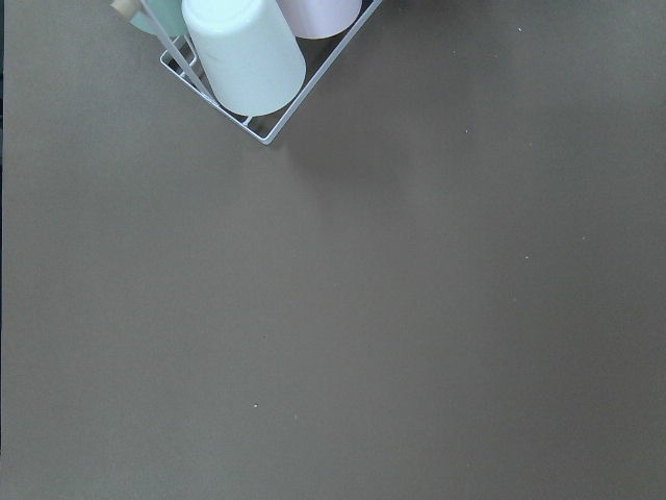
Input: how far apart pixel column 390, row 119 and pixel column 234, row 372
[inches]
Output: 11.2 inches
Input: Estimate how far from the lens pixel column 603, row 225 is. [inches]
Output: 17.5 inches
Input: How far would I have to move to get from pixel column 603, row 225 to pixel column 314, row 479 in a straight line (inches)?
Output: 13.9 inches
